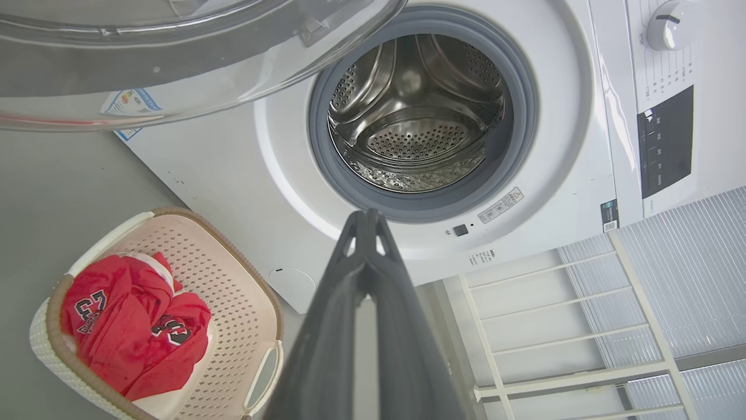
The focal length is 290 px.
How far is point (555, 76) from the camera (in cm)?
37.6
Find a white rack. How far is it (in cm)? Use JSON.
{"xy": [503, 389], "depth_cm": 182.8}
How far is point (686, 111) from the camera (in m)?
0.39
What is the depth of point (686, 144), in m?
0.41
